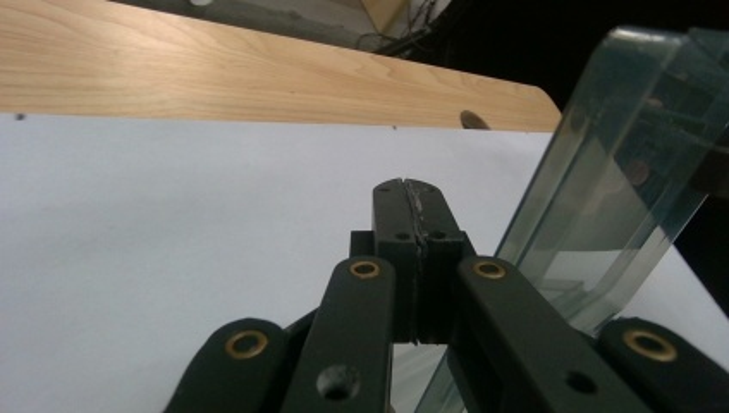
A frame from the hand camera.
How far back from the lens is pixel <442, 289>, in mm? 82 millimeters
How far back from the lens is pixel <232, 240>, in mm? 164 millimeters
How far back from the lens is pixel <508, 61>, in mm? 1127 millimeters
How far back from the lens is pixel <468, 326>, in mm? 73 millimeters
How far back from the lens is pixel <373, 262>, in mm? 76 millimeters
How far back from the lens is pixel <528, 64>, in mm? 1065 millimeters
